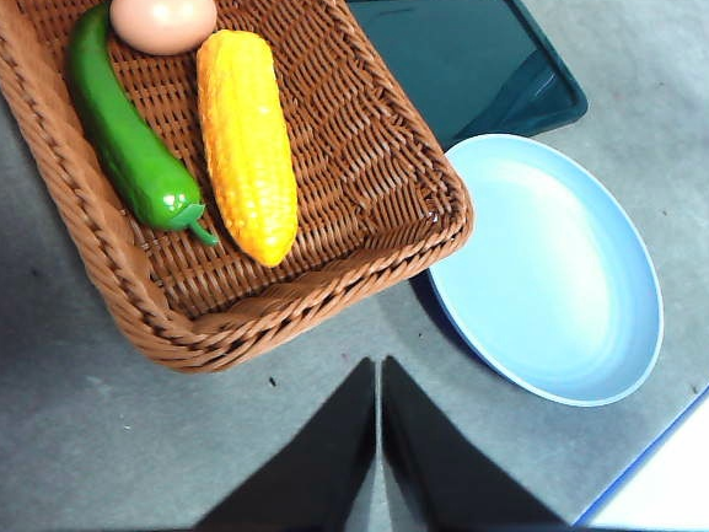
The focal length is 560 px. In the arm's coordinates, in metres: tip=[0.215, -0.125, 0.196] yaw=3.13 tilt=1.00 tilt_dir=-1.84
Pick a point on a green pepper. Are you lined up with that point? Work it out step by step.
Green pepper: pixel (124, 138)
Going straight down, the gripper lands at: (240, 500)
Gap right in the picture ≈ -0.087 m
Gap up in the picture ≈ 0.148 m
Picture right, in the arm's axes = (cos(yaw), sin(yaw)) = (cos(3.13), sin(3.13)) = (-1.000, 0.012)
Picture up, in the arm's axes = (-sin(yaw), cos(yaw)) = (-0.012, -1.000)
Move = gap right × picture right + gap up × picture up = -0.087 × (-1.000, 0.012) + 0.148 × (-0.012, -1.000) = (0.085, -0.149) m
Goal = tip + move = (0.215, -0.125) + (0.085, -0.149) = (0.300, -0.274) m
Length of the move = √(0.085² + (-0.149)²) = 0.172 m
Lined up (within 0.02 m)? 0.172 ≥ 0.02, so no
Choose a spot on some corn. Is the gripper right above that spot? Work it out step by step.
Corn: pixel (246, 145)
Going straight down, the gripper lands at: (240, 500)
Gap right in the picture ≈ -0.030 m
Gap up in the picture ≈ 0.155 m
Picture right, in the arm's axes = (cos(yaw), sin(yaw)) = (cos(3.13), sin(3.13)) = (-1.000, 0.012)
Picture up, in the arm's axes = (-sin(yaw), cos(yaw)) = (-0.012, -1.000)
Move = gap right × picture right + gap up × picture up = -0.030 × (-1.000, 0.012) + 0.155 × (-0.012, -1.000) = (0.028, -0.155) m
Goal = tip + move = (0.215, -0.125) + (0.028, -0.155) = (0.243, -0.280) m
Length of the move = √(0.028² + (-0.155)²) = 0.158 m
Lined up (within 0.02 m)? 0.158 ≥ 0.02, so no
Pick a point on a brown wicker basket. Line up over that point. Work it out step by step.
Brown wicker basket: pixel (356, 150)
Going straight down, the gripper lands at: (240, 500)
Gap right in the picture ≈ 0.038 m
Gap up in the picture ≈ 0.194 m
Picture right, in the arm's axes = (cos(yaw), sin(yaw)) = (cos(3.13), sin(3.13)) = (-1.000, 0.012)
Picture up, in the arm's axes = (-sin(yaw), cos(yaw)) = (-0.012, -1.000)
Move = gap right × picture right + gap up × picture up = 0.038 × (-1.000, 0.012) + 0.194 × (-0.012, -1.000) = (-0.040, -0.194) m
Goal = tip + move = (0.215, -0.125) + (-0.040, -0.194) = (0.175, -0.319) m
Length of the move = √((-0.040)² + (-0.194)²) = 0.198 m
Lined up before the move (within 0.02 m)? 0.198 ≥ 0.02, so no
